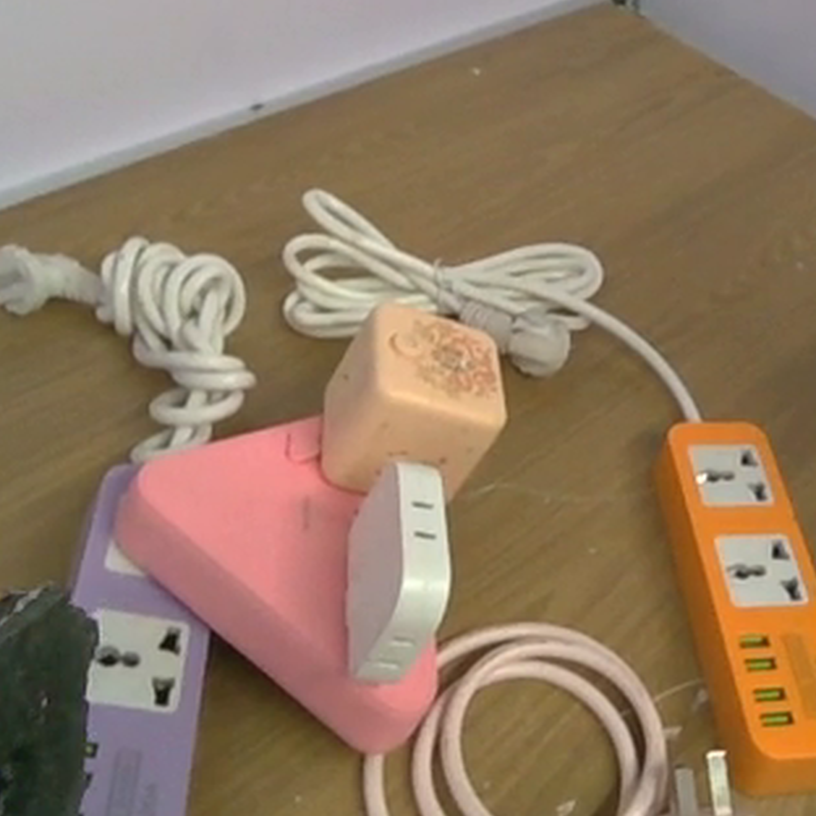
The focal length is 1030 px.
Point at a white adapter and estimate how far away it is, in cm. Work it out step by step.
Location: (396, 542)
Edges: (394, 680), (404, 460)
Apparent size = sqrt((404 - 394)^2 + (680 - 460)^2) = 220 px
Actual size: about 7.2 cm
Distance from the camera = focal length * actual size / apparent size = 1030 * 7.2 / 220 = 33.7 cm
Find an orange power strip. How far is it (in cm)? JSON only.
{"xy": [791, 717], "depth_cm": 38.0}
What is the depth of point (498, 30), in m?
0.821
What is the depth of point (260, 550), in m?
0.368
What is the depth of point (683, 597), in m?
0.444
